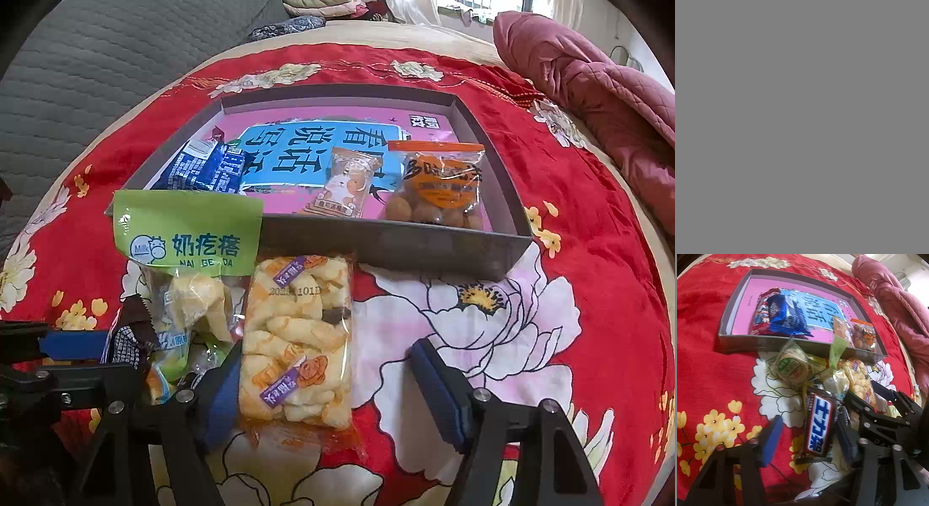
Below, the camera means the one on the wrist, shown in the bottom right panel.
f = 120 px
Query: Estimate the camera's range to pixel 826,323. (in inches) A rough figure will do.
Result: 8 inches
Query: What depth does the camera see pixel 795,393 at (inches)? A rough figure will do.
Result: 6 inches
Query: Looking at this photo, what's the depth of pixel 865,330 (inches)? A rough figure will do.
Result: 8 inches
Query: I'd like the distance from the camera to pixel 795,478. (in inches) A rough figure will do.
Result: 4 inches
